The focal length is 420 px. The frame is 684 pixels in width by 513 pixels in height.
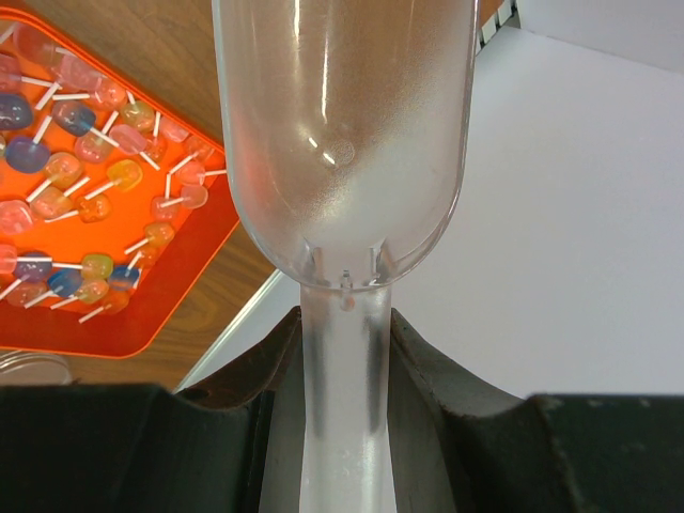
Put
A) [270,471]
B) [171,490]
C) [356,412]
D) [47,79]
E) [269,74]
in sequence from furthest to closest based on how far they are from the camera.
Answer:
[47,79] → [356,412] → [269,74] → [270,471] → [171,490]

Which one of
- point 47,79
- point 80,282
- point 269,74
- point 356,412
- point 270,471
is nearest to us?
point 270,471

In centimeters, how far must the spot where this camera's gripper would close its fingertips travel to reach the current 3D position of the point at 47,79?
24.0

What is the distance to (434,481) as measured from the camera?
0.06 meters

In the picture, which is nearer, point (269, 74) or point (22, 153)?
point (269, 74)

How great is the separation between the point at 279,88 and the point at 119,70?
9.17 inches

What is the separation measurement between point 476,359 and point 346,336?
331 millimetres

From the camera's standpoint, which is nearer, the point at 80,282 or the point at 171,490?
the point at 171,490

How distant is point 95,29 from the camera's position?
24.9cm

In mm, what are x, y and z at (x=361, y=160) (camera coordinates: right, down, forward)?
(3, -25, 102)

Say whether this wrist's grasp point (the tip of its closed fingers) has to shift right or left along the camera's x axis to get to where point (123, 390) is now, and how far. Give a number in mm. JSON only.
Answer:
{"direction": "left", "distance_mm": 17}

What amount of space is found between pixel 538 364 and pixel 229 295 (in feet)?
1.04

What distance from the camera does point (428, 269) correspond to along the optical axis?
46.7cm

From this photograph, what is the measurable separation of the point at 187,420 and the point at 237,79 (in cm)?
8.3

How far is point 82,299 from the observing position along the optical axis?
13.19 inches

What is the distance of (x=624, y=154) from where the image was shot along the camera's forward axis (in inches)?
16.70

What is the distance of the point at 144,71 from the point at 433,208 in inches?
10.25

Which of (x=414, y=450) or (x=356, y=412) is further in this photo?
(x=356, y=412)

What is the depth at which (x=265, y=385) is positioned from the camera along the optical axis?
0.259ft

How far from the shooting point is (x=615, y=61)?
464mm

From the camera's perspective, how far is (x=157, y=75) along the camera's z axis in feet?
0.94

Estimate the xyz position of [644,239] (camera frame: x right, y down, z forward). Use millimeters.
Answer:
(274, -22, 387)

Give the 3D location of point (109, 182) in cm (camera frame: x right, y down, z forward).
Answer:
(-17.4, -5.9, 30.1)

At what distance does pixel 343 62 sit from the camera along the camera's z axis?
0.314 feet

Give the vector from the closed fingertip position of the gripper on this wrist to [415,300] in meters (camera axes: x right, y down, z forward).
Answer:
(0.072, 0.023, 0.311)

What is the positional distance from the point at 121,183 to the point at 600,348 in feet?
1.37

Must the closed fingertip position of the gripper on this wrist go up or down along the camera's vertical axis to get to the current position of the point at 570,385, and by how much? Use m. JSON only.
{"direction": "down", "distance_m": 0.090}
